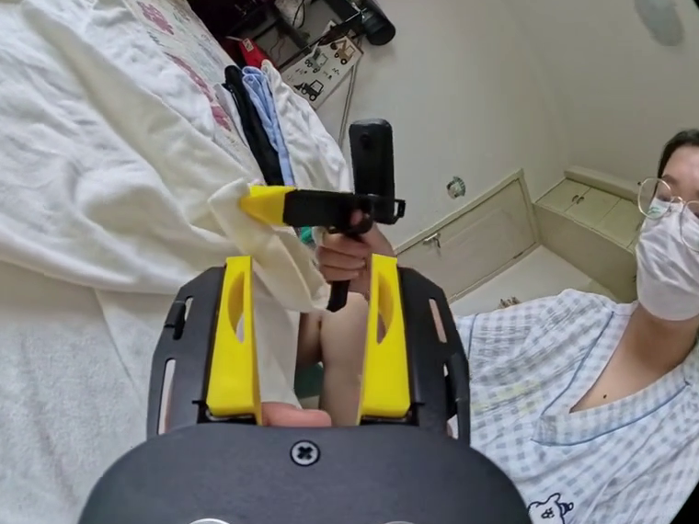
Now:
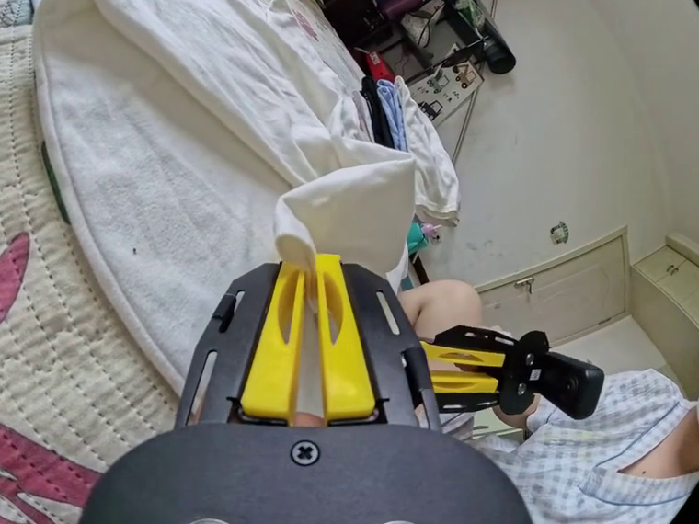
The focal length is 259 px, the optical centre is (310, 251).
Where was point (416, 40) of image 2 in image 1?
[290, 21]
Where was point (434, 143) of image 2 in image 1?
[315, 129]
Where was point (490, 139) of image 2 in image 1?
[375, 110]
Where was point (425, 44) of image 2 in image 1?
[300, 24]
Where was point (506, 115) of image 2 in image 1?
[389, 84]
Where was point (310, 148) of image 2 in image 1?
[107, 209]
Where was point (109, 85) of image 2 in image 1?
out of view
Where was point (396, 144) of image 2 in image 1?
[272, 139]
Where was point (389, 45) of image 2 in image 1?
[263, 29]
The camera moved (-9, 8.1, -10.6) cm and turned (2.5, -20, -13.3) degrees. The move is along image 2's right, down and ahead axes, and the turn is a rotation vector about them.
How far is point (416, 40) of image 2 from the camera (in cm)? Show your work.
In image 1: (290, 21)
Lens distortion: too large to triangulate
Depth by eye ~ 212.8 cm
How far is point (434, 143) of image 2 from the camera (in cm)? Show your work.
In image 1: (315, 129)
Lens distortion: too large to triangulate
Depth by eye ~ 101.7 cm
